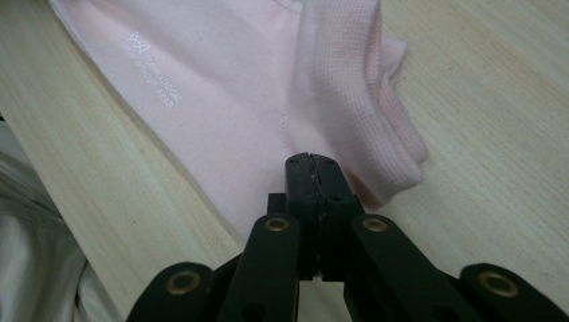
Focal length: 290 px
(1) Looking at this photo, is pixel [320, 165] or pixel [232, 55] farther from where the picture was taken?
Solution: pixel [232, 55]
(2) In this image, is pixel [554, 291] over 180 millimeters away from the camera? Return a boolean.
Solution: False
(3) distance from camera to pixel [455, 122], in mm? Digits only.
Solution: 115
(4) What's the camera depth reading for pixel [54, 218], in mm? Digits only.
Solution: 228
(5) Checking: how far is pixel [552, 74] from my camera right now, in mm? Digits only.
Solution: 115
(6) For this image, is pixel [238, 235] less than 50 millimeters away from the camera? Return a boolean.
Solution: False
